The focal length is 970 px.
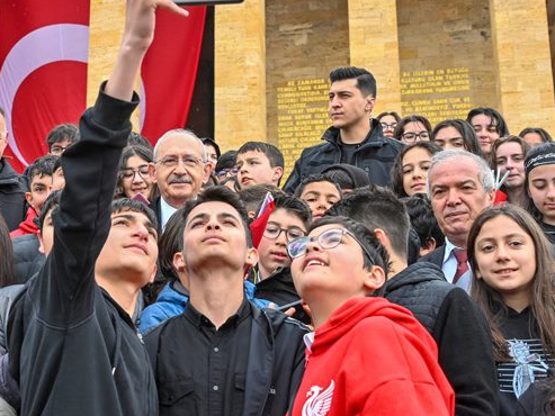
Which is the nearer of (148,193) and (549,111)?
(148,193)

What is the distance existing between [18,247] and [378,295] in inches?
89.4

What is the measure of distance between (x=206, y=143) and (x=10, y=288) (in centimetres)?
507

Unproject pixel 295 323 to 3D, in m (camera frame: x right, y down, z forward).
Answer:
(0.06, 0.42, 3.60)

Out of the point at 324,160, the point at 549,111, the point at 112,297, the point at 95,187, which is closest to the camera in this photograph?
the point at 95,187

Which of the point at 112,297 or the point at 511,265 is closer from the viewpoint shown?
the point at 112,297

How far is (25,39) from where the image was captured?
18351 millimetres

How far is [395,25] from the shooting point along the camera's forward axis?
16.7m

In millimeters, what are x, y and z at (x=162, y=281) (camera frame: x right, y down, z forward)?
(-574, 369, 4845)

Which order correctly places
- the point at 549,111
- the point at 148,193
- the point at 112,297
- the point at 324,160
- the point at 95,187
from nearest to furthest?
the point at 95,187 < the point at 112,297 < the point at 148,193 < the point at 324,160 < the point at 549,111

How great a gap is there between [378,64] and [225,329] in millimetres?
13359

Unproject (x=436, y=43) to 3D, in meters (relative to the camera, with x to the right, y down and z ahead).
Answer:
(3.02, -3.18, 19.13)

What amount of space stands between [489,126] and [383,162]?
5.12ft

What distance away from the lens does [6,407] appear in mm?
3148

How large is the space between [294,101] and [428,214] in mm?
13311

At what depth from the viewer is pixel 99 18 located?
17.3 meters

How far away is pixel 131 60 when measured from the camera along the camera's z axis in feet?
7.97

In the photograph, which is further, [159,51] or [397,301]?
[159,51]

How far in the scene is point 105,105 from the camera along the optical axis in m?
2.49

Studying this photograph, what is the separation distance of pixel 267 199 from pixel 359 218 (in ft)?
4.11

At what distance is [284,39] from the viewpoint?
19.5 meters

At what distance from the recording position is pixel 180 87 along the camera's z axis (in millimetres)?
16341

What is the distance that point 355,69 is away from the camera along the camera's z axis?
7.76 metres
